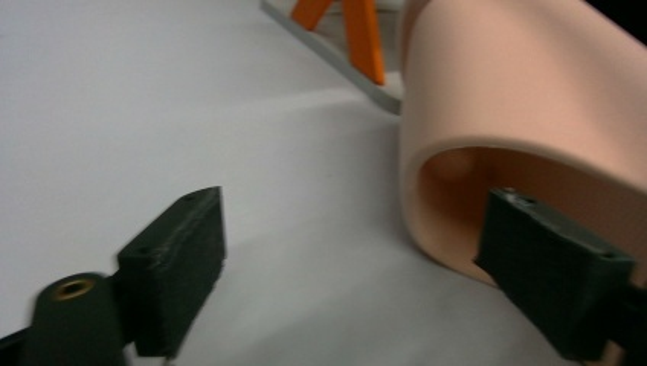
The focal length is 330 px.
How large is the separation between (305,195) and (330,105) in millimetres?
95

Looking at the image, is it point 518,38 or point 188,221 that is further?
point 518,38

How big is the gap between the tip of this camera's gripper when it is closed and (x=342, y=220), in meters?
0.051

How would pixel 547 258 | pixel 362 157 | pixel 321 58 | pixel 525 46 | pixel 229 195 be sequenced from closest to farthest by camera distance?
1. pixel 547 258
2. pixel 525 46
3. pixel 229 195
4. pixel 362 157
5. pixel 321 58

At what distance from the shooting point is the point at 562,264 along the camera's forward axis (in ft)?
0.228

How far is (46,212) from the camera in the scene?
0.459 ft

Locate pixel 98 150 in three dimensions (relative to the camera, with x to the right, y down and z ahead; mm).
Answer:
(-117, -17, 171)

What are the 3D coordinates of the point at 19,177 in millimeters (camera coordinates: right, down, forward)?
(-139, -3, 151)

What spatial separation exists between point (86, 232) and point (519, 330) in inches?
7.22

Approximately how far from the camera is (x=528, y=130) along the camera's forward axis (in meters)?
0.095

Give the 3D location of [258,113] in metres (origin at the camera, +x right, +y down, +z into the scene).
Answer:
(-0.043, -0.046, 0.220)

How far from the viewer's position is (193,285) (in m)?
0.077

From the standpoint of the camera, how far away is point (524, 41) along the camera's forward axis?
11.8cm

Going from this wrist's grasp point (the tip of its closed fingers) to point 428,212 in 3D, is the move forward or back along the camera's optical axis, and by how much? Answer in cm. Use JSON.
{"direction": "forward", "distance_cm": 3.3}

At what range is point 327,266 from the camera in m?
0.143

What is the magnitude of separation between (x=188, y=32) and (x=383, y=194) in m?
0.238

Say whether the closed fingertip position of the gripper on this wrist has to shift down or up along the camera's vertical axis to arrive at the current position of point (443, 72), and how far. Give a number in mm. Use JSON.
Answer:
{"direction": "up", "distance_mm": 48}

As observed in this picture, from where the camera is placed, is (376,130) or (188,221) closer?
(188,221)

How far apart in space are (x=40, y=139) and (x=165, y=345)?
0.165 m

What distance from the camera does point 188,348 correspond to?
0.111 meters

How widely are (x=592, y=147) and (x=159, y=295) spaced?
0.117 meters

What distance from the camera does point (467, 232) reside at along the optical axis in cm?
16.0

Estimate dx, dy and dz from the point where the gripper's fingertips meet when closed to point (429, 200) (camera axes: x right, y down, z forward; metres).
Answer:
(0.040, 0.001, 0.041)

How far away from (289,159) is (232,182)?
0.036 meters

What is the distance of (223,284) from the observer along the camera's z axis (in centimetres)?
13.0

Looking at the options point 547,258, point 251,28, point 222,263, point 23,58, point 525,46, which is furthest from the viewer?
point 251,28

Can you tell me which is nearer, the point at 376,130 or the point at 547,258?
the point at 547,258
